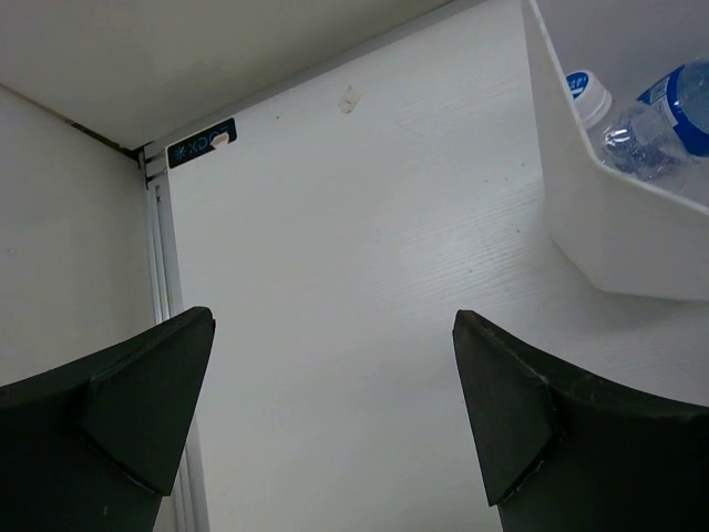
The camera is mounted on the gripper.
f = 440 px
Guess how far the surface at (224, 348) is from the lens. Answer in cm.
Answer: 50.5cm.
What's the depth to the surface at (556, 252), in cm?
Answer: 39.8cm.
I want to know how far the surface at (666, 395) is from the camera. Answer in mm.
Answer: 351mm.
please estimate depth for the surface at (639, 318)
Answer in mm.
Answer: 366mm.
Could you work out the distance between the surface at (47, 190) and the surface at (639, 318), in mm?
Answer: 630mm.
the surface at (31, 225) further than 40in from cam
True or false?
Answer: False.
